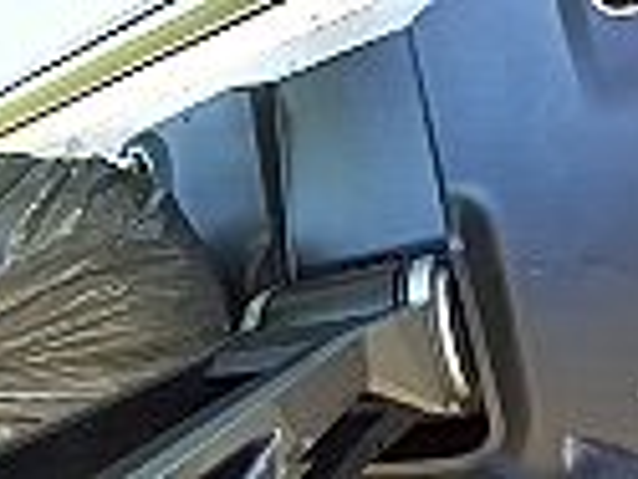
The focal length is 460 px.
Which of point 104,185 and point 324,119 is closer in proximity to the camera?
point 104,185

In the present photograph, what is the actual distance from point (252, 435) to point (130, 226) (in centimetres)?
22.8

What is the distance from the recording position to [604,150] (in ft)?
1.17

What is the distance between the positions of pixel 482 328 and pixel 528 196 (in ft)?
0.40

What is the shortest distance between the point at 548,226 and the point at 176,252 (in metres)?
0.30

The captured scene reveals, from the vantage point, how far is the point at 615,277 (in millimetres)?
346

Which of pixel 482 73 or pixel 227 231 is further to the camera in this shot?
pixel 227 231

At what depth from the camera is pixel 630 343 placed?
33.7 centimetres

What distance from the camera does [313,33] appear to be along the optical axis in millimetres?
768

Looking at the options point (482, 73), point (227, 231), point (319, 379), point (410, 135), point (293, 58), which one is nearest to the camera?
point (319, 379)

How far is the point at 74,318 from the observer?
0.32 meters

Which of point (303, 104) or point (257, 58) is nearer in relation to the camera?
point (303, 104)

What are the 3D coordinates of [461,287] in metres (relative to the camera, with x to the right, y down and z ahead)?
(0.114, 0.039, 0.359)

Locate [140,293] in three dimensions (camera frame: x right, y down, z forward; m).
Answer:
(-0.126, 0.038, 0.340)

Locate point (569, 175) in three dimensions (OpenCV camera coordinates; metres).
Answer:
(0.210, -0.054, 0.368)

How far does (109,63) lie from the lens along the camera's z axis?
0.95 meters

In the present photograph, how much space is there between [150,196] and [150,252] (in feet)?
0.16

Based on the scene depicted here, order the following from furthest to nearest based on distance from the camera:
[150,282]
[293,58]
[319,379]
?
[293,58] → [150,282] → [319,379]

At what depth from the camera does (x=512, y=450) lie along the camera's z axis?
361 mm

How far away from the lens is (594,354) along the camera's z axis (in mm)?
346

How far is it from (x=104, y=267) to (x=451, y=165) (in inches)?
11.60

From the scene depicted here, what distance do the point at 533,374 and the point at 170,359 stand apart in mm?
283

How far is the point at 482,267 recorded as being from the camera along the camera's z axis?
38.5cm
